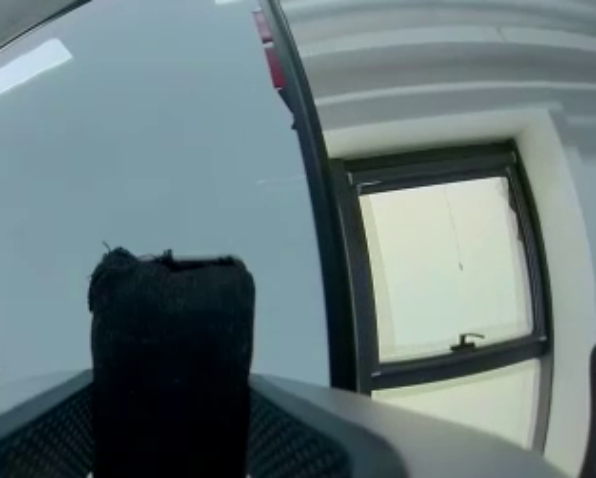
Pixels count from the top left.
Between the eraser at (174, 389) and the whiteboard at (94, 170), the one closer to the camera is the eraser.
